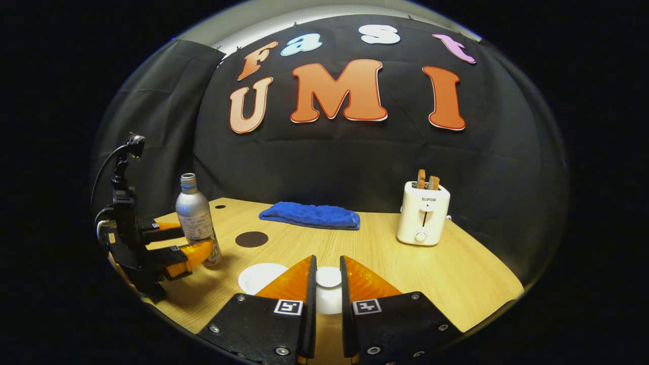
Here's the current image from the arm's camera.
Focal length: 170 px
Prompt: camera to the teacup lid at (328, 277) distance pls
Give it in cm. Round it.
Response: 11 cm.

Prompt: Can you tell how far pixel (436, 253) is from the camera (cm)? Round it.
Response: 30 cm.

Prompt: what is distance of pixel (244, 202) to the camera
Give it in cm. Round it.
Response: 78 cm.

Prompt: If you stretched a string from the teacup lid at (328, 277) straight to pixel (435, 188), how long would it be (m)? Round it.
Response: 0.39 m.

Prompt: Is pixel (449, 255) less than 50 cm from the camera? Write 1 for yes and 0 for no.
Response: 1

